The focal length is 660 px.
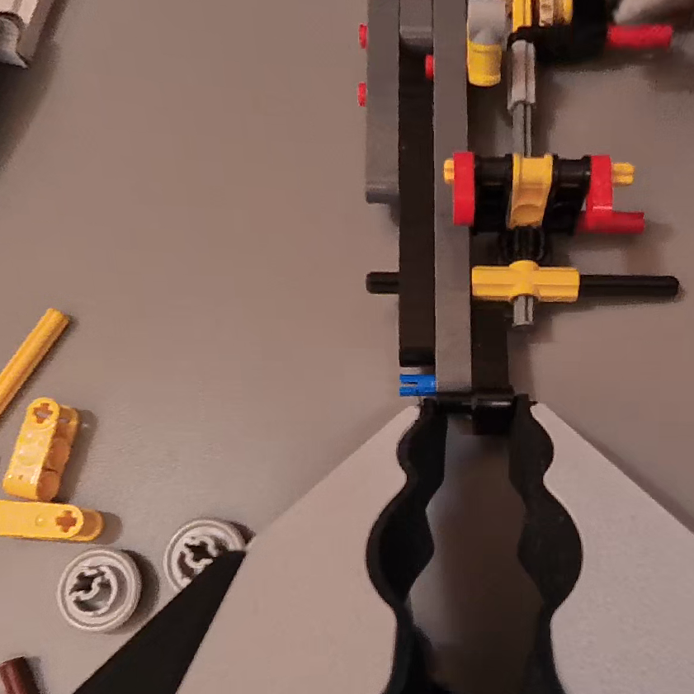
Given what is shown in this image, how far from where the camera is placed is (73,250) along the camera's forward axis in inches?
7.60

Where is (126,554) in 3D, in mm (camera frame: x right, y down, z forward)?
(-47, 48, 155)

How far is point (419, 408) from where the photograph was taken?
12.9 cm

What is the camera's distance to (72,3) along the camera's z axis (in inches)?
8.73

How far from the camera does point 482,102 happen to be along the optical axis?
17.9cm

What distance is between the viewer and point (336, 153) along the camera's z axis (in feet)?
0.61

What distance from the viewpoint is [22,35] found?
0.21 meters

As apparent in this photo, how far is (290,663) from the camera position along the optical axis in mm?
75

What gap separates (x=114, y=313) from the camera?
0.18 meters

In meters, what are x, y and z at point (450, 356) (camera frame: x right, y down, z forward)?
(0.024, 0.003, 0.146)

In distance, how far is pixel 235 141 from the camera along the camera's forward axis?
7.64 inches
